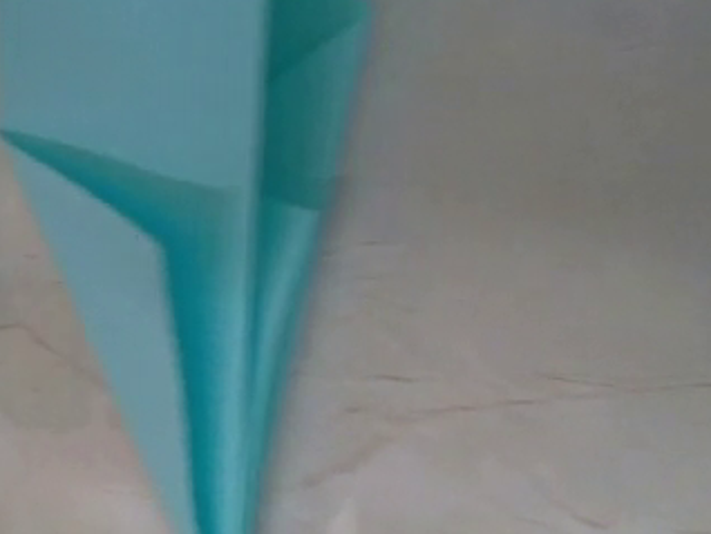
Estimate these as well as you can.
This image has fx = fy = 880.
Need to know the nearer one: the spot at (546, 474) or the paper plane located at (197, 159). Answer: The spot at (546, 474)
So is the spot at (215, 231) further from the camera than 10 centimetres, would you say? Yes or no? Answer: Yes
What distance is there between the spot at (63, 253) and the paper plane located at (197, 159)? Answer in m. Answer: About 0.044 metres
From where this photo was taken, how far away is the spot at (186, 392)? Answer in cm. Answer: About 19.0 centimetres
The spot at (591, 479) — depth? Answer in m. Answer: About 0.155 metres
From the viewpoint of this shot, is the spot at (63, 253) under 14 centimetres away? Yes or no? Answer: No
